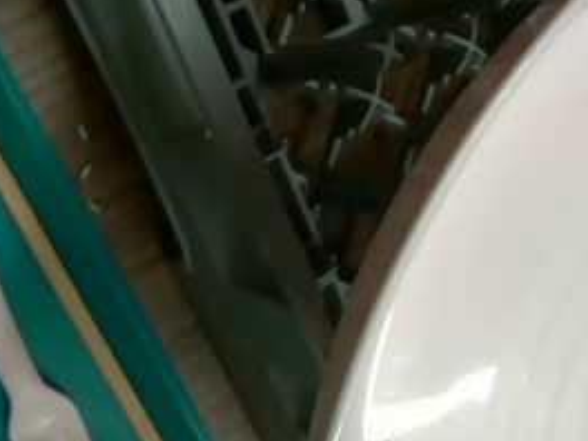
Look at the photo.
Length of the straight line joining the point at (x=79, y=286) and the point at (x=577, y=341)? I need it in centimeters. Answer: 19.4
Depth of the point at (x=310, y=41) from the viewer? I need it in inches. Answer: 11.4
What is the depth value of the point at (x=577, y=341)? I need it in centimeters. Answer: 12.0
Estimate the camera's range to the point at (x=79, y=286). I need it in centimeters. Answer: 26.7
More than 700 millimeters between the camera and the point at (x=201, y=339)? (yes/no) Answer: No
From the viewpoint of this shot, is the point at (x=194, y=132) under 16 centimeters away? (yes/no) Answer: No
